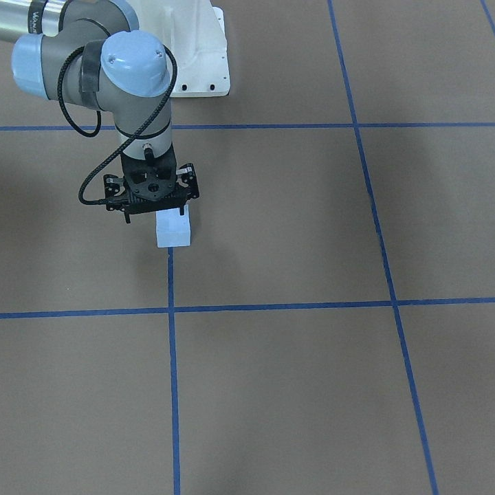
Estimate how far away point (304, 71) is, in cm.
107.4
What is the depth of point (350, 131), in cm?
101.5
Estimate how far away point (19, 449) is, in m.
0.731
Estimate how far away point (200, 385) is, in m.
0.781
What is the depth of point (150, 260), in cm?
87.4
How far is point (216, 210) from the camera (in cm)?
91.7
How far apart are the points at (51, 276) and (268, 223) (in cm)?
41.4
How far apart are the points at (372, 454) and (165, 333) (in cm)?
38.5
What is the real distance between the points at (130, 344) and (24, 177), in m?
0.397
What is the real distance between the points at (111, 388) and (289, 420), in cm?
29.3
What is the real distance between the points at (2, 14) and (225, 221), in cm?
49.0
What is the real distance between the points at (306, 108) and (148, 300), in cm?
54.7
